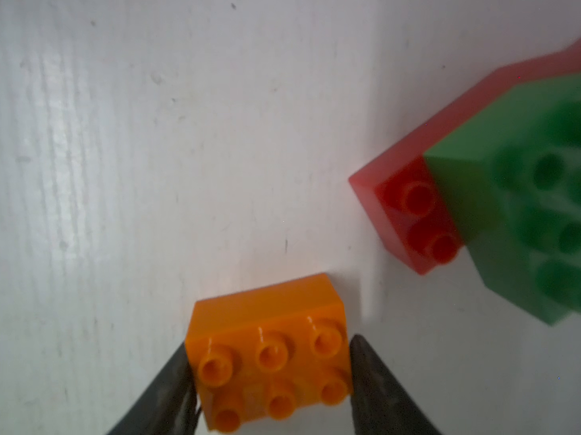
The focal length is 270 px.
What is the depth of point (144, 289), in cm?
9.2
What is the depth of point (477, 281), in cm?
10.7
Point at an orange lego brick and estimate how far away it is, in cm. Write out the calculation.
Location: (266, 338)
Edge pixels: (193, 371), (346, 335)
Span in pixels = √((346 − 193)² + (371 − 335)²) = 157 px
Real span ≈ 4.5 cm
Distance from the camera = focal length × real span / span in pixels = 270 × 4.5 / 157 = 7.7 cm
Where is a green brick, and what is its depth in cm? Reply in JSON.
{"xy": [544, 191], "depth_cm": 5.6}
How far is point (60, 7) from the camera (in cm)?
7.4
